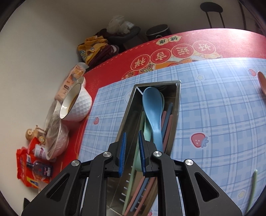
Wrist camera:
more remote of the blue spoon at column 153, row 106 and point column 94, row 65:
Point column 94, row 65
camera range to point column 65, row 134:
12.0 in
the steel utensil tray at column 177, row 103 depth estimate:
5.5 in
nearer item, point column 147, row 124 vs point column 154, row 145:
Point column 154, row 145
farther from lens, point column 133, row 127 or point column 99, row 158:
Point column 133, row 127
